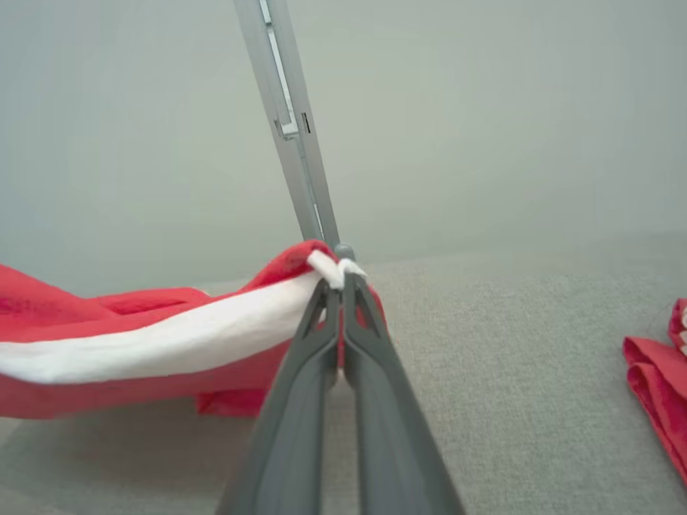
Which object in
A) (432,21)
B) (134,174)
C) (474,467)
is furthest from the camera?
(134,174)

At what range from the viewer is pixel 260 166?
588 millimetres

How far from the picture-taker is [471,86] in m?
0.493

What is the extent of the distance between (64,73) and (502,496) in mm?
770

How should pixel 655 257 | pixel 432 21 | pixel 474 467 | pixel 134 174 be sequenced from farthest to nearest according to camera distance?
pixel 134 174 > pixel 432 21 > pixel 655 257 > pixel 474 467

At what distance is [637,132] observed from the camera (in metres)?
0.493

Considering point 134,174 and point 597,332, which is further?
point 134,174

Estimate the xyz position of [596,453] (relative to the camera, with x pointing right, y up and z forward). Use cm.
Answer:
(12.6, -9.8, 17.7)

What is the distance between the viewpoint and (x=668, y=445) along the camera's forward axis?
6.60 inches

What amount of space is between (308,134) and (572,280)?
0.414m

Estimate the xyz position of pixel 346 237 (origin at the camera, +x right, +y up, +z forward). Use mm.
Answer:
(5, 35, 646)

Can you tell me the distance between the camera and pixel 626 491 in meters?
0.161

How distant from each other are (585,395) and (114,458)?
292mm

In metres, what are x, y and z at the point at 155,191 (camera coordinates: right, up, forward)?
(-0.347, 0.122, 0.633)

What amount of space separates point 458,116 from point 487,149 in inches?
2.62

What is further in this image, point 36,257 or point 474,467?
point 36,257

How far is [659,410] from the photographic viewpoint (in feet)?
0.582

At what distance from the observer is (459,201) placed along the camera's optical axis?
0.580m

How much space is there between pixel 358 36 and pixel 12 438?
0.569m

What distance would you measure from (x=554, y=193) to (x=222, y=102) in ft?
1.746

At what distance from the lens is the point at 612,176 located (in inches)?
20.81

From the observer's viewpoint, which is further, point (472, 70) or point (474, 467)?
point (472, 70)

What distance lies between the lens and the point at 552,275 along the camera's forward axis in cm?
30.4
